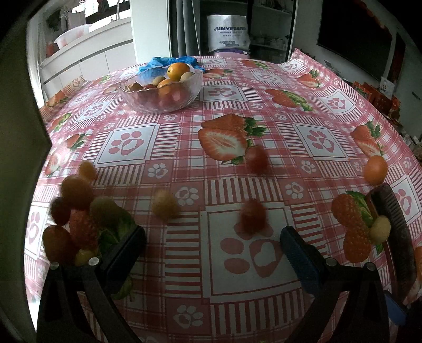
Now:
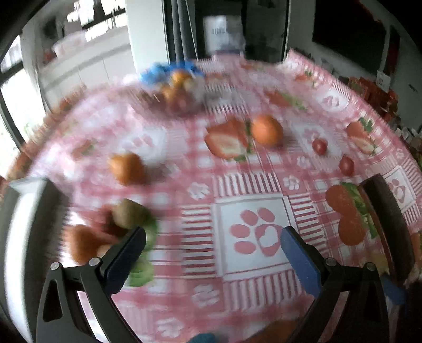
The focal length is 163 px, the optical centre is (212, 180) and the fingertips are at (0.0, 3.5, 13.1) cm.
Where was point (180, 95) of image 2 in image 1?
[175, 88]
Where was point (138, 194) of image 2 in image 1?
[121, 196]
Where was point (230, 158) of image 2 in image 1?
[226, 160]
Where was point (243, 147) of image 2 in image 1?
[241, 147]
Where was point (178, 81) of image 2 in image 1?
[175, 74]
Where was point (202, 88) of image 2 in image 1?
[200, 82]
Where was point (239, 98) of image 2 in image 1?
[240, 95]
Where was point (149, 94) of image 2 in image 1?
[143, 87]
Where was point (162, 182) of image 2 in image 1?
[148, 184]
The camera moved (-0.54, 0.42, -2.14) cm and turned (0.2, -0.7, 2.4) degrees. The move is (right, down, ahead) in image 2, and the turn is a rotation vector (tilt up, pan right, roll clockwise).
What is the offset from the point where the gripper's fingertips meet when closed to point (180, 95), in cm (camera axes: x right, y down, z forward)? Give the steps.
Same point in image 1: (175, 88)
Lens distortion: too large to triangulate
Depth by eye ≈ 20.9 cm
Right of the camera ≈ -4.7 cm
Down from the camera ≈ -12.3 cm
Offset = (right, down, depth) - fingertips = (-4.7, -12.3, 20.9) - (0.0, 3.5, 13.1) = (-4.7, -15.8, 7.8) cm
Between the fingers? no
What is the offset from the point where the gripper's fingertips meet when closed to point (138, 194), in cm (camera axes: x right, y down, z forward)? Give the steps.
Same point in image 1: (121, 196)
Lens distortion: too large to triangulate
Depth by eye ≈ 15.3 cm
Right of the camera ≈ -7.6 cm
Down from the camera ≈ 1.4 cm
Offset = (right, down, depth) - fingertips = (-7.6, 1.4, 15.3) - (0.0, 3.5, 13.1) = (-7.6, -2.1, 2.2) cm
Between the fingers? no
